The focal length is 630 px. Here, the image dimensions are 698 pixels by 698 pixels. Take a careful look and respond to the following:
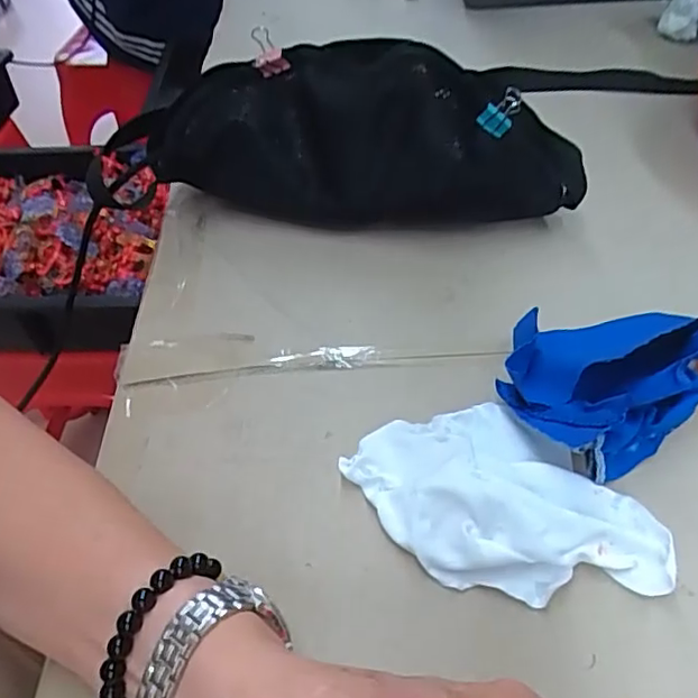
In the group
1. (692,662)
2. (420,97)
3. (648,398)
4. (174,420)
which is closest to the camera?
(692,662)

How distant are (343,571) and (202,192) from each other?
0.993ft

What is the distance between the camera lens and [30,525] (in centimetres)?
24.5

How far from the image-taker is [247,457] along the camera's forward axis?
320mm

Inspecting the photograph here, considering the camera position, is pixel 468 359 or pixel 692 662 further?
pixel 468 359

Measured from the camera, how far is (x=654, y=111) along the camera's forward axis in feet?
1.724

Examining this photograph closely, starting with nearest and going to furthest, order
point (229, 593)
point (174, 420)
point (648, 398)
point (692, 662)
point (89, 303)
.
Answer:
point (229, 593) → point (692, 662) → point (648, 398) → point (174, 420) → point (89, 303)

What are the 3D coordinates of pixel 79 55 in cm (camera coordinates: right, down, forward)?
(-50.6, -55.1, 119.1)

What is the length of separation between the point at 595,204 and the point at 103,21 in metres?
0.957

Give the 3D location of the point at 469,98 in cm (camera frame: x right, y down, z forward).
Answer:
(7.4, -15.4, 39.0)

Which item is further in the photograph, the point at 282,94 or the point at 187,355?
the point at 282,94

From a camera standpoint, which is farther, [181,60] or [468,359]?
[181,60]

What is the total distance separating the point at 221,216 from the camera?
0.463 metres

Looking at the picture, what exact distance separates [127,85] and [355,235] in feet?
3.069

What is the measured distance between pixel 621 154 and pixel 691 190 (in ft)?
0.181

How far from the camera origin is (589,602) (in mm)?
261

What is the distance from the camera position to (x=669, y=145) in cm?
48.5

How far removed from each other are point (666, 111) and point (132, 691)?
55.3cm

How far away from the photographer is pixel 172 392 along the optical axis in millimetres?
357

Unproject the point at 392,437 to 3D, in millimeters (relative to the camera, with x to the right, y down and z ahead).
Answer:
(21, 43, 308)

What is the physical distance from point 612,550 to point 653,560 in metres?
0.018

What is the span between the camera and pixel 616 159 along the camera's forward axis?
1.505 feet

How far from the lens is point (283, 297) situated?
0.391 m
